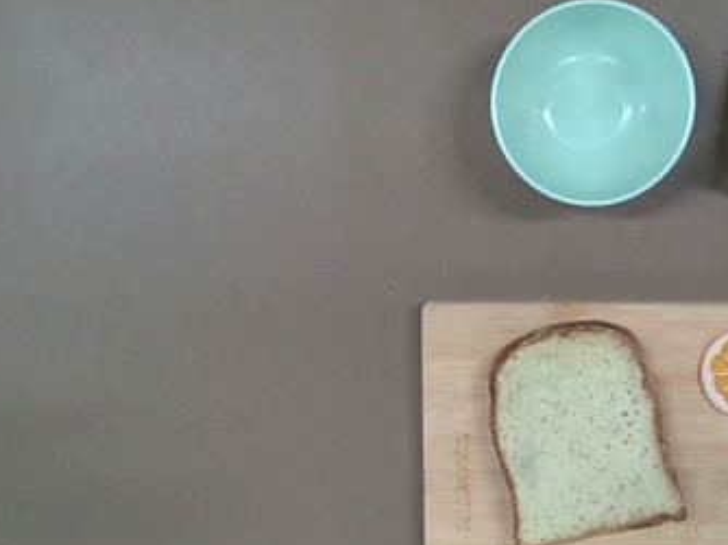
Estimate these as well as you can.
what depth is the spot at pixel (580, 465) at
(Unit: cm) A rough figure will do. It's about 55 cm away.
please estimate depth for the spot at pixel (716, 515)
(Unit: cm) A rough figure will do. Depth: 53 cm.
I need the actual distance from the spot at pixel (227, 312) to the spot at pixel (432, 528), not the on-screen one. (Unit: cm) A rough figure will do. Straight line: 20 cm.
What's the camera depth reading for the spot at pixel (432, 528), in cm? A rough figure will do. 57 cm or so.
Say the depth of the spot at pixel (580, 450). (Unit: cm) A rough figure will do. Approximately 55 cm.
